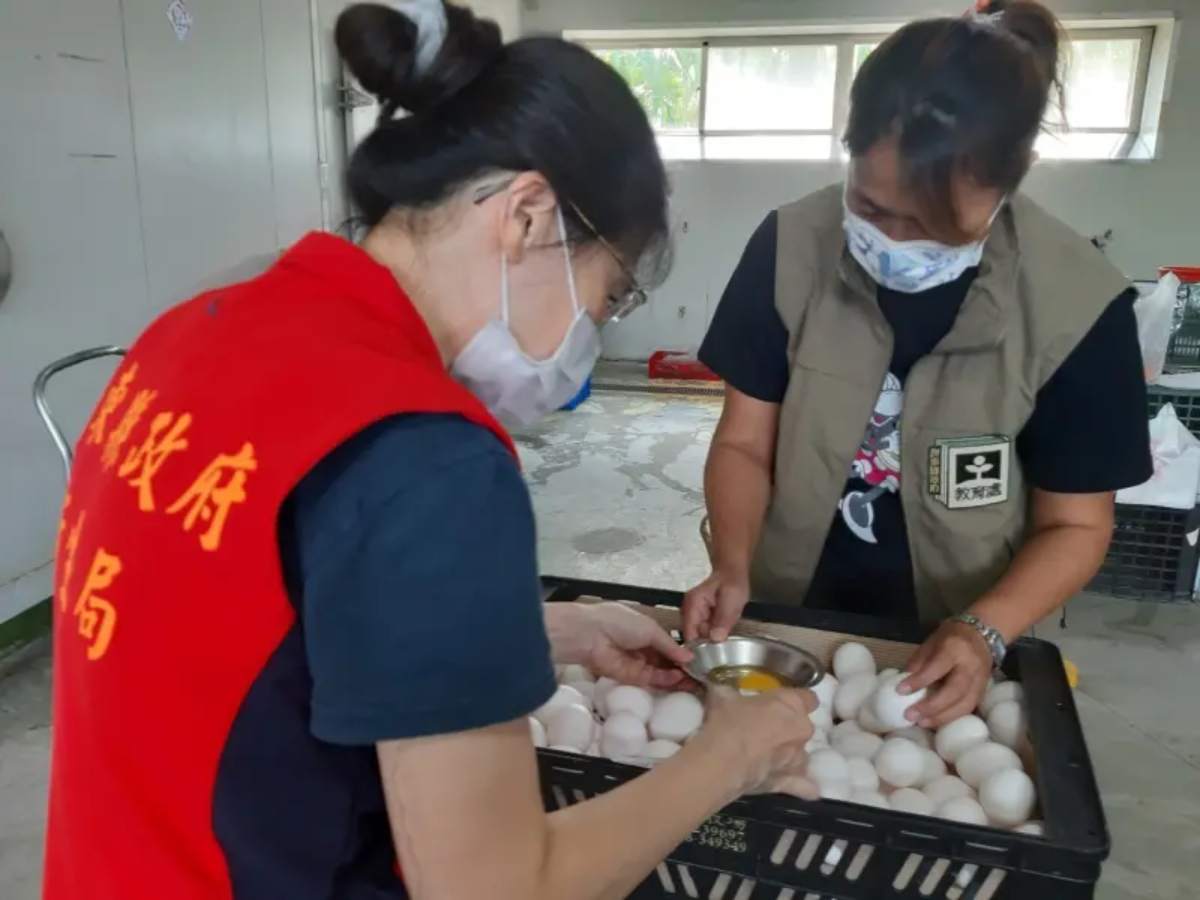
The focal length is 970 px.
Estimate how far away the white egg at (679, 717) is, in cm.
108.3
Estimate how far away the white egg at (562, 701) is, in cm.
110.6
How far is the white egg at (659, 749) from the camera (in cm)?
104.6
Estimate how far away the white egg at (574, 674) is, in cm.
118.2
